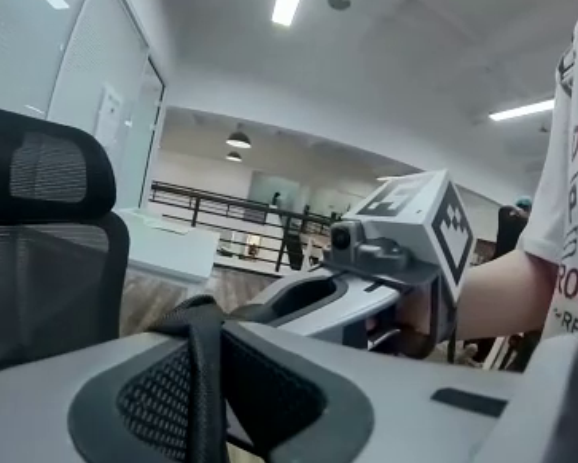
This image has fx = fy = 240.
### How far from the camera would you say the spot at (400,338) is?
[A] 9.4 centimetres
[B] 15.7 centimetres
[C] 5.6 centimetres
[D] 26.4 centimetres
B

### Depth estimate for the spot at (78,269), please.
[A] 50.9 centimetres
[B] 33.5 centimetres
B

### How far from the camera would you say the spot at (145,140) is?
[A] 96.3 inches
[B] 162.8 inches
A

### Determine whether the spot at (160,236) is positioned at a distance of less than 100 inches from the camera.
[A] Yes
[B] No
A

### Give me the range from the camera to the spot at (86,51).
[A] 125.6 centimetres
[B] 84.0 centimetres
B

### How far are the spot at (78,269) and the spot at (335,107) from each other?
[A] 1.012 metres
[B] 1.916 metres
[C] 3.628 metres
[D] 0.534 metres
C

